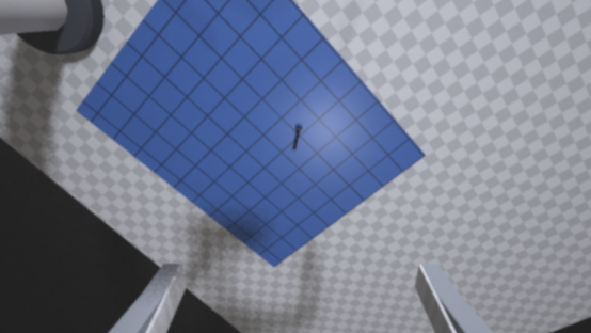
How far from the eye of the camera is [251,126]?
35.4cm

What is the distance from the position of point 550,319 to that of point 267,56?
1.856 ft

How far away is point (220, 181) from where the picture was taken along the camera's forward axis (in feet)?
1.265

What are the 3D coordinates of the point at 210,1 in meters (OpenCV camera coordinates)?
(-0.082, -0.160, 0.300)

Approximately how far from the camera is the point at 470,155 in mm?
364

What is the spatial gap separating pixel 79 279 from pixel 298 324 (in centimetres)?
130.4

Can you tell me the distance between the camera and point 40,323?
4.890ft

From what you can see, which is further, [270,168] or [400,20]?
[270,168]

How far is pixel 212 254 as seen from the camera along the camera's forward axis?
1.436ft

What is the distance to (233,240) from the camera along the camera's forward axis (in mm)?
426

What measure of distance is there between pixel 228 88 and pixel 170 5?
94 mm

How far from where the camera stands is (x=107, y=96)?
34.3 cm

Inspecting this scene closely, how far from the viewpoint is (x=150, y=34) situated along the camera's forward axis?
31.4 centimetres

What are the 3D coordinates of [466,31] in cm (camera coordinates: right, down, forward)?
(16.9, -13.4, 30.8)

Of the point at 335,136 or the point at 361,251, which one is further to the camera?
the point at 361,251

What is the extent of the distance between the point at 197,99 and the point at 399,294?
0.389m

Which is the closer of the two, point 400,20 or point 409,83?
point 400,20

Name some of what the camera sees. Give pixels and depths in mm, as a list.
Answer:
- bolt (297, 136): 352 mm
